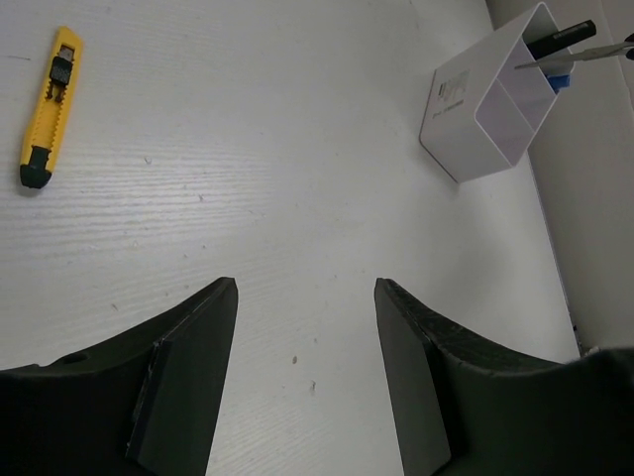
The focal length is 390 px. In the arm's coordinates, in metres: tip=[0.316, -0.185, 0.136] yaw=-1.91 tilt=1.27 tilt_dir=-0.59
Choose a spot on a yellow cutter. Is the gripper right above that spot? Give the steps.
Yellow cutter: pixel (48, 106)
Going straight down, the gripper lands at: (185, 315)
Offset right in the picture ≈ -0.092 m
Offset up in the picture ≈ 0.108 m
Picture right, in the arm's axes = (cos(yaw), sin(yaw)) = (cos(-1.91), sin(-1.91)) = (-0.333, -0.943)
Picture up, in the arm's axes = (-sin(yaw), cos(yaw)) = (0.943, -0.333)
Move = offset right * picture right + offset up * picture up = -0.092 * (-0.333, -0.943) + 0.108 * (0.943, -0.333) = (0.132, 0.051) m
Goal = tip + move = (0.316, -0.185) + (0.132, 0.051) = (0.448, -0.134) m
Distance to move = sqrt(0.132^2 + 0.051^2) = 0.142 m
Lined up (within 0.02 m)? 0.142 >= 0.02, so no
